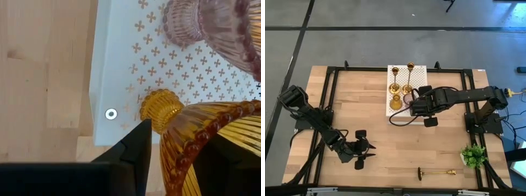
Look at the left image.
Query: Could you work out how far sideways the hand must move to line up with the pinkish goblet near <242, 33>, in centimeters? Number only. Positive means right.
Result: +1.9
